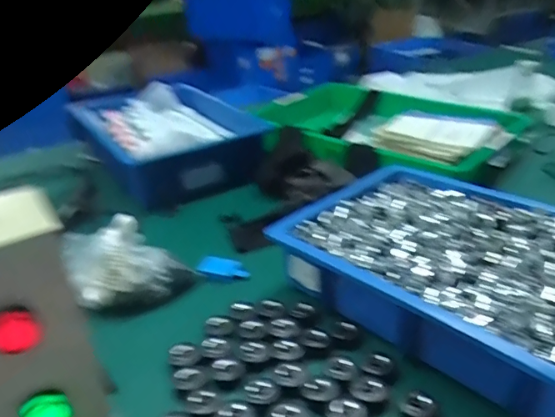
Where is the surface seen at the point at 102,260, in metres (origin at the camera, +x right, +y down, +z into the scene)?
(-0.232, 0.069, 0.640)

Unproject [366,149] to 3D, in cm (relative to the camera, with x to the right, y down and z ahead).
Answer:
(16.5, -11.0, 90.3)

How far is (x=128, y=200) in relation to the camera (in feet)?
2.983

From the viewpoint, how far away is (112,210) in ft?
2.863

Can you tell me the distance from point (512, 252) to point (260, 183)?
50.8 centimetres

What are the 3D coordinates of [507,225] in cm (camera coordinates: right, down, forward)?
(29.1, 2.2, 61.2)

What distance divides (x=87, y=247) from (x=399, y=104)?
0.779m

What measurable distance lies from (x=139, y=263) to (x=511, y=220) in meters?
0.491

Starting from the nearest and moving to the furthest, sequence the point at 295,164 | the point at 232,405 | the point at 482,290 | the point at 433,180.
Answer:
the point at 232,405 < the point at 482,290 < the point at 433,180 < the point at 295,164

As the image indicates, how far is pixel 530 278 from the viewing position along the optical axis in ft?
1.832

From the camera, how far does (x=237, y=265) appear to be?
0.735 metres

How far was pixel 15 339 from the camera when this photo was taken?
0.315 m

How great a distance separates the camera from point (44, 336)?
33.4 cm

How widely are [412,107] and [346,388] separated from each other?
766 mm

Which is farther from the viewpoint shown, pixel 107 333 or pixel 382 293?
pixel 107 333

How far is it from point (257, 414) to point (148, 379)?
23.7cm

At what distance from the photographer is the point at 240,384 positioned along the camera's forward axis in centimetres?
54.3

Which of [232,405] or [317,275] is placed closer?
[232,405]

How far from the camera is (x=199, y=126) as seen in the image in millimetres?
1119

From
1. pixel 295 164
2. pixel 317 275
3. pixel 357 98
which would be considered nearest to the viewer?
pixel 317 275

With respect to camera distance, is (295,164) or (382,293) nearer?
(382,293)

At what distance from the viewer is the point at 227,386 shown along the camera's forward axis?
1.774ft

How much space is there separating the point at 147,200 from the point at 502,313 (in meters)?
0.630
